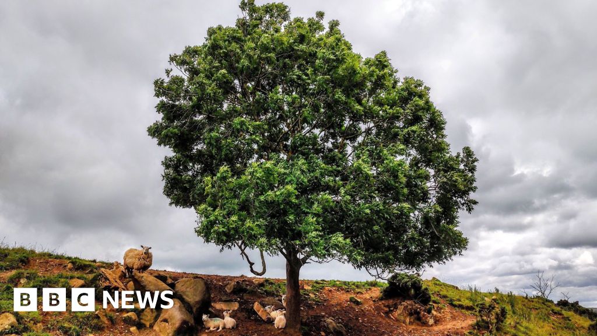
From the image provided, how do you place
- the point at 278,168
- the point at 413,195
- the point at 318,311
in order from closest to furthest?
the point at 278,168 < the point at 413,195 < the point at 318,311

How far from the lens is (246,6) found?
2073 centimetres

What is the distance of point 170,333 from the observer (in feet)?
52.1

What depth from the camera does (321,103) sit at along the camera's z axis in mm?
17281

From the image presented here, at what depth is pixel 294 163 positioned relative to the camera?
16031 millimetres

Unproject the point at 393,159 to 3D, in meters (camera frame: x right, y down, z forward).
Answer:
(4.08, -0.36, 15.82)

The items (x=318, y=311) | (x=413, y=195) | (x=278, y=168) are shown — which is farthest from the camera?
(x=318, y=311)

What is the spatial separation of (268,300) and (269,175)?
388 inches

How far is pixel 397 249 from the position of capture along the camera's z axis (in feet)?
60.2

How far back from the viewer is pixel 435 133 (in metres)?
19.2

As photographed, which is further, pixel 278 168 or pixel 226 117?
pixel 226 117

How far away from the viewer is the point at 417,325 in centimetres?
2217

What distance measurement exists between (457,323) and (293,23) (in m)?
20.1

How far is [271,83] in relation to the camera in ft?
63.9

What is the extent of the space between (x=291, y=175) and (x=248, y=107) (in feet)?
16.3

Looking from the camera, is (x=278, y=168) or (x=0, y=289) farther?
(x=0, y=289)

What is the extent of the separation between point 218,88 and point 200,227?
6811 millimetres

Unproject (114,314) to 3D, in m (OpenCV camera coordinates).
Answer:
(-8.40, 6.70, 16.88)

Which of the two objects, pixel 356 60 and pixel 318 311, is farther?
pixel 318 311

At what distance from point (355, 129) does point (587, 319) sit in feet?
79.0

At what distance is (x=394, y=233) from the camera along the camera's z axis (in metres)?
18.1

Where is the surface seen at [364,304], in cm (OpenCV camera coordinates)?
(447, 921, 2498)

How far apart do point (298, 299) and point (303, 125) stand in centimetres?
884
